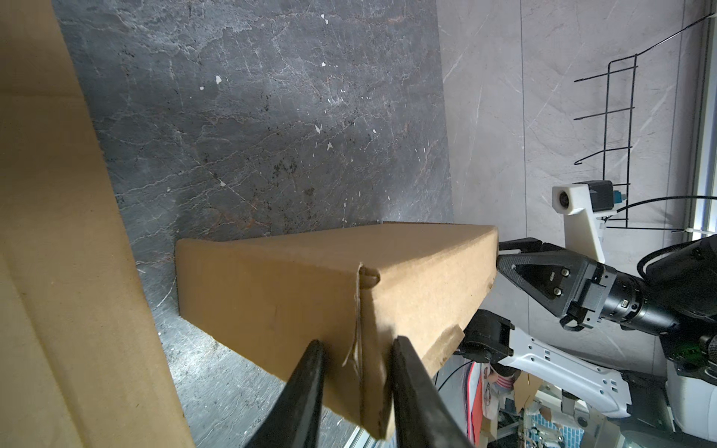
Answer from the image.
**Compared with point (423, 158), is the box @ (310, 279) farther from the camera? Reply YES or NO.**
NO.

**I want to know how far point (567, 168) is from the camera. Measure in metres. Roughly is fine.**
0.62

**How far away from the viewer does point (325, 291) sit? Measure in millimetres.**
94

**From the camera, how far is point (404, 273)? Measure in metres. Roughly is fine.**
0.10

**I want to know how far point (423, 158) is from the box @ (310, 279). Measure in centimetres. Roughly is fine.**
50

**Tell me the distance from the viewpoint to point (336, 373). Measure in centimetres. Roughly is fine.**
9

